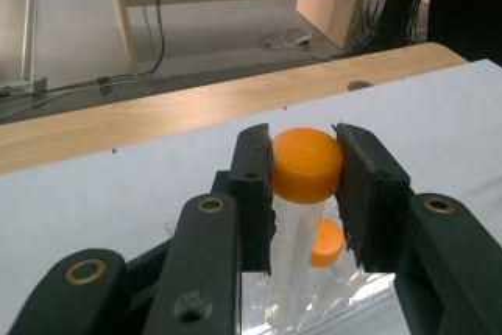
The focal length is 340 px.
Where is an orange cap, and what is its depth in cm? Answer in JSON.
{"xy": [329, 242], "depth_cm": 15.1}
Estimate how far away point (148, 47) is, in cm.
175.9
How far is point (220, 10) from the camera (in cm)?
221.1
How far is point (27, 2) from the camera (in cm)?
202.5
